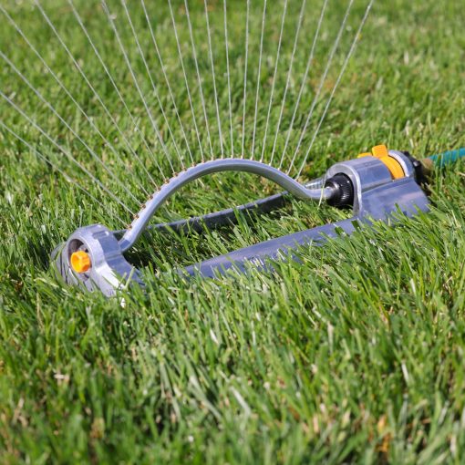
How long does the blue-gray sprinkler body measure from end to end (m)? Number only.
0.42
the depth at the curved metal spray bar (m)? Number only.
1.24
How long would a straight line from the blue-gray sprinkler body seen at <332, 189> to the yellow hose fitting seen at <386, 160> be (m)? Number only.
0.08
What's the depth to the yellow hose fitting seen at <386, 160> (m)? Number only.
1.34
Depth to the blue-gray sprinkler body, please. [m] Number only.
1.34
